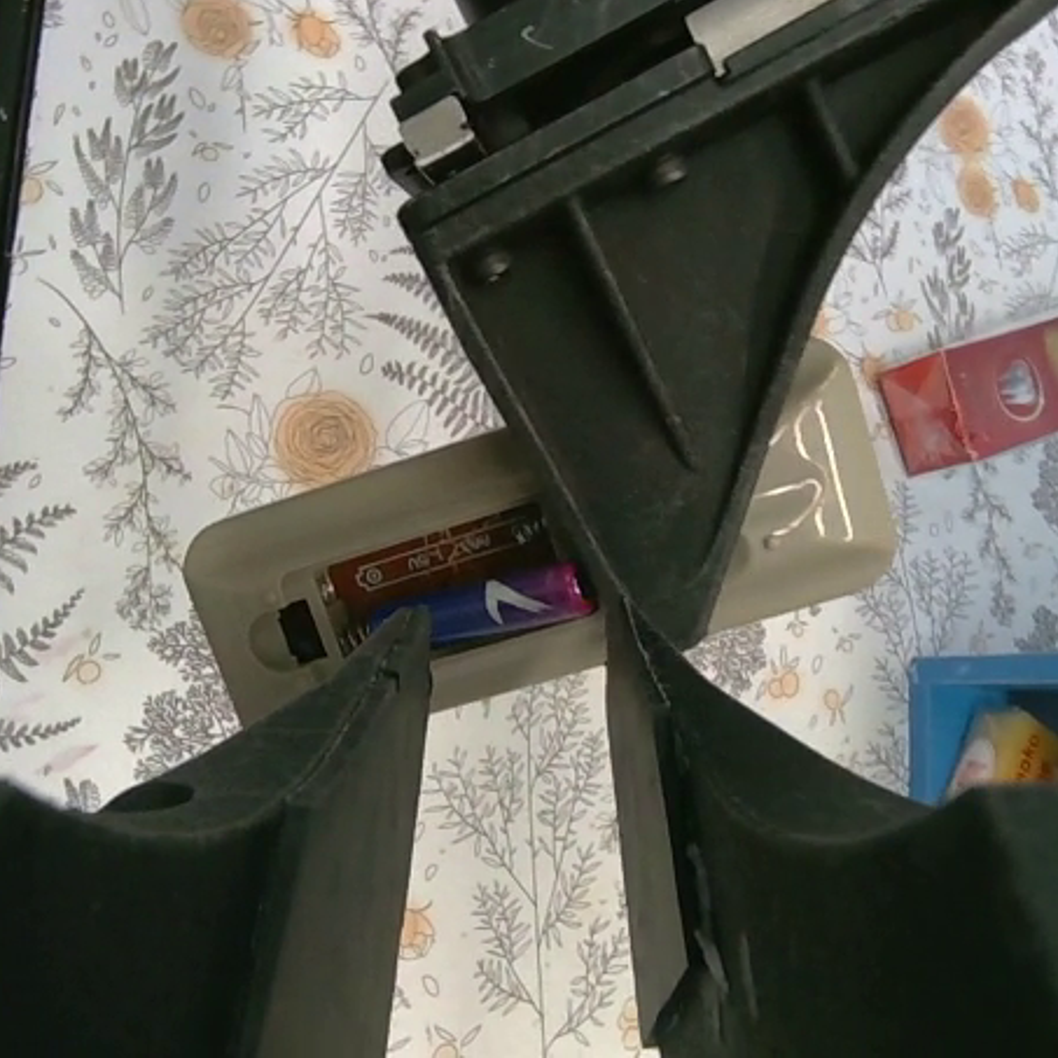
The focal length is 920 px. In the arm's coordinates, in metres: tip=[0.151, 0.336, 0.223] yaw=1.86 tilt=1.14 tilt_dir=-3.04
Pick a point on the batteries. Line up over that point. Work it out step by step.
Batteries: pixel (458, 592)
Spot straight below the gripper: (485, 634)
Gap right in the image ≈ -0.004 m
Gap up in the image ≈ 0.007 m
Image right, in the arm's axes = (cos(yaw), sin(yaw)) = (cos(1.86), sin(1.86)) = (-0.285, 0.958)
Image up, in the arm's axes = (-sin(yaw), cos(yaw)) = (-0.958, -0.285)
Move = gap right × image right + gap up × image up = -0.004 × (-0.285, 0.958) + 0.007 × (-0.958, -0.285) = (-0.006, -0.006) m
Goal = tip + move = (0.151, 0.336) + (-0.006, -0.006) = (0.145, 0.330) m
Distance to move = √((-0.006)² + (-0.006)²) = 0.008 m
Lined up already (within 0.02 m)? 0.008 < 0.02, so yes
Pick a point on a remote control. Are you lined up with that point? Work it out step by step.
Remote control: pixel (806, 498)
Spot straight below the gripper: (485, 634)
Gap right in the image ≈ 0.049 m
Gap up in the image ≈ 0.023 m
Image right, in the arm's axes = (cos(yaw), sin(yaw)) = (cos(1.86), sin(1.86)) = (-0.285, 0.958)
Image up, in the arm's axes = (-sin(yaw), cos(yaw)) = (-0.958, -0.285)
Move = gap right × image right + gap up × image up = 0.049 × (-0.285, 0.958) + 0.023 × (-0.958, -0.285) = (-0.036, 0.040) m
Goal = tip + move = (0.151, 0.336) + (-0.036, 0.040) = (0.115, 0.376) m
Distance to move = √((-0.036)² + 0.040²) = 0.054 m
Lined up (within 0.02 m)? 0.054 ≥ 0.02, so no
